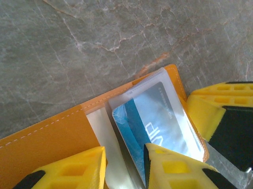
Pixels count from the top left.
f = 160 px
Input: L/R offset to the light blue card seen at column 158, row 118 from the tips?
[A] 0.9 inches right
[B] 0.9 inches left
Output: [A]
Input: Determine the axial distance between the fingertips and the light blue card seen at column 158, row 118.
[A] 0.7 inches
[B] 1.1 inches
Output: [B]
